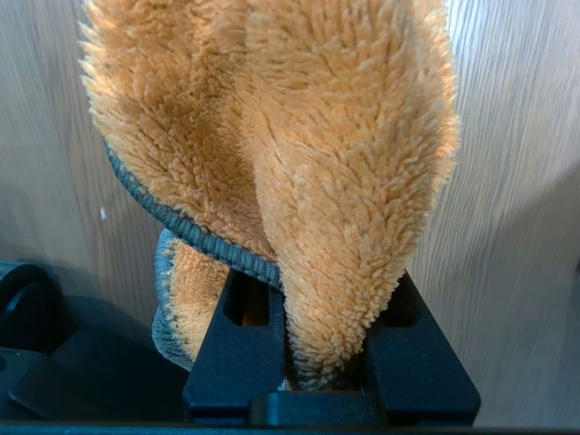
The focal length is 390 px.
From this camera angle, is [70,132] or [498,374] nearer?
[70,132]

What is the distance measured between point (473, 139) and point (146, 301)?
1.441ft

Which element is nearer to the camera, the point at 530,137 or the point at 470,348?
the point at 530,137

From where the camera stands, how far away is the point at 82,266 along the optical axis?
0.48 meters

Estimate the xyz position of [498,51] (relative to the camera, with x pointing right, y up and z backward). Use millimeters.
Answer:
(200, 160, -378)

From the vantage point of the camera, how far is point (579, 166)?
430mm

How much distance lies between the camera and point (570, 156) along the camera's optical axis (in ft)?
1.39

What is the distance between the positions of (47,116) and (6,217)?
0.477 feet

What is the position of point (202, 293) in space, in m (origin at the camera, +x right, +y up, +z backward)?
(-0.029, -0.025, -0.126)

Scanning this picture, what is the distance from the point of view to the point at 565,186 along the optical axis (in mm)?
439

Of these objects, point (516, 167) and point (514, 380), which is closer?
point (516, 167)

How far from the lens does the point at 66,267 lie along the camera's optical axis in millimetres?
485

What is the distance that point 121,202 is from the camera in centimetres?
44.6

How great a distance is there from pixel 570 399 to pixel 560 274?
24.3cm

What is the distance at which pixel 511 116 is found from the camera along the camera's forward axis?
1.324 ft

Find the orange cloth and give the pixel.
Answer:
(300,151)

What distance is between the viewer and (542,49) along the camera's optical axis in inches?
14.90

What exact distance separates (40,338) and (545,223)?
2.028ft
